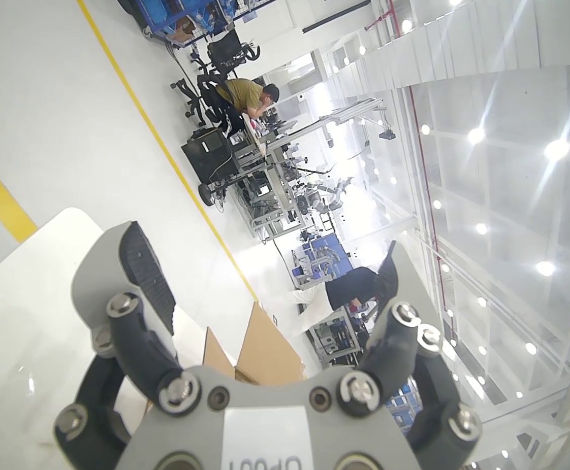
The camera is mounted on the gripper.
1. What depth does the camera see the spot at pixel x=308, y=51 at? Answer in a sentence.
Measured from the camera, the spot at pixel x=308, y=51 is 220.3 in away.
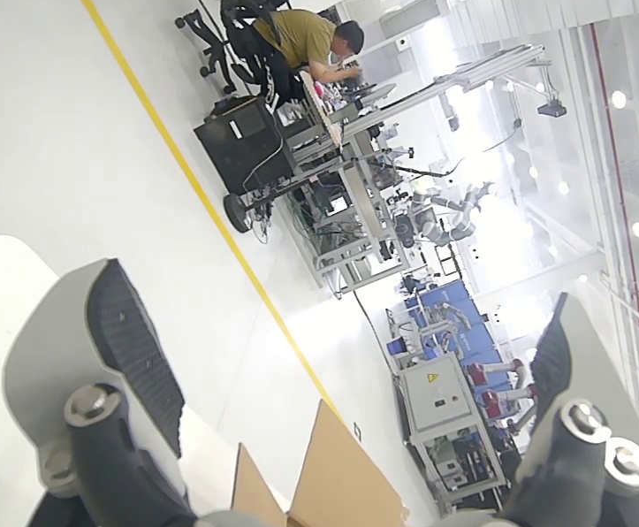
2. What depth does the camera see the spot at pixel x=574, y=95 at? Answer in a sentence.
Measured from the camera, the spot at pixel x=574, y=95 is 207.3 in away.
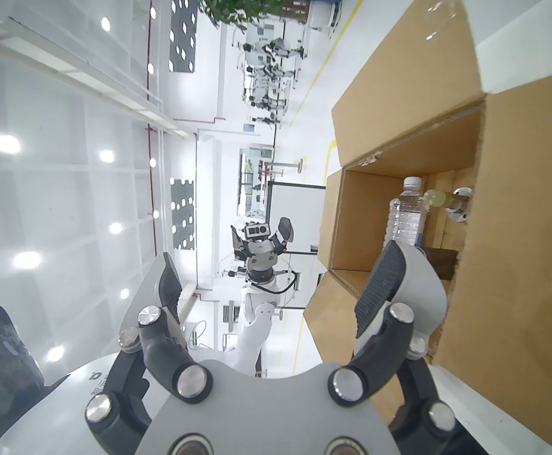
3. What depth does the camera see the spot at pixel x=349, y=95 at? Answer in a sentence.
Measured from the camera, the spot at pixel x=349, y=95 is 13.8 in away.
